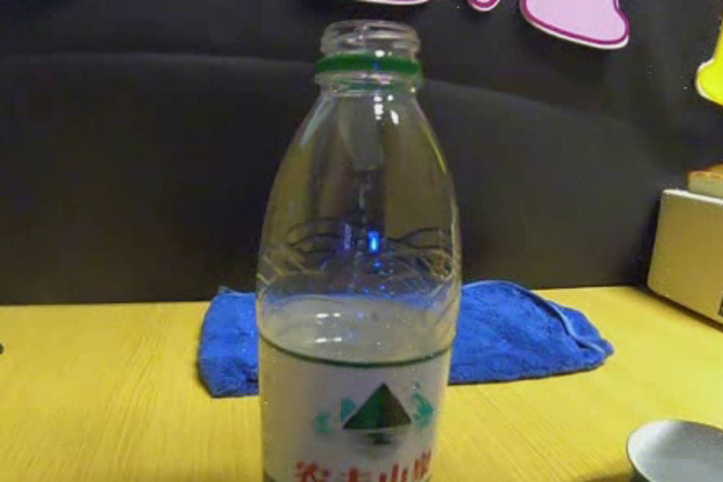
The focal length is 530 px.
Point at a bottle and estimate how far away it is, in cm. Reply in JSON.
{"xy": [361, 220], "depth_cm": 13.1}
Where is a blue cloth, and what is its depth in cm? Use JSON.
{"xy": [522, 340], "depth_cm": 42.7}
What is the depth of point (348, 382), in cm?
13.9
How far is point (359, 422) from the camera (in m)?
0.143
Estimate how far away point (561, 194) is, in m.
0.543
